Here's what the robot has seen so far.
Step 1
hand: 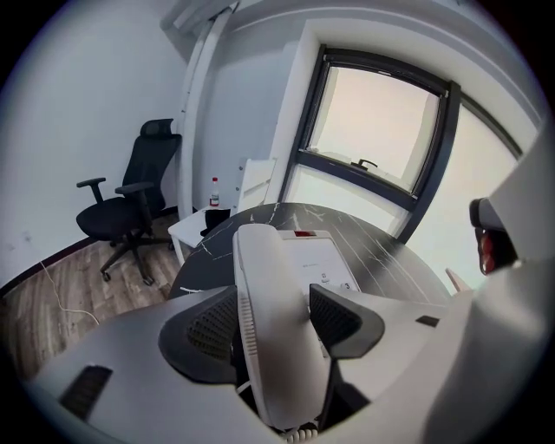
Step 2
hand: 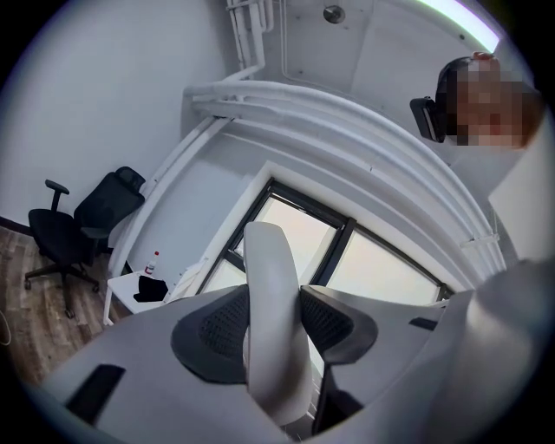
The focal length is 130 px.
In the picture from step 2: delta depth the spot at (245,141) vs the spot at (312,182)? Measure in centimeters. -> ~19.0 cm.
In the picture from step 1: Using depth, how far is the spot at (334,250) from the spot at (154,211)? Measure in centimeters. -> ~115.2 cm.
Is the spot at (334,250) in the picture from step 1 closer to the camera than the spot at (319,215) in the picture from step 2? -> Yes.
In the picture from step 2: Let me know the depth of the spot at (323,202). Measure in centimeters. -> ~126.0 cm.
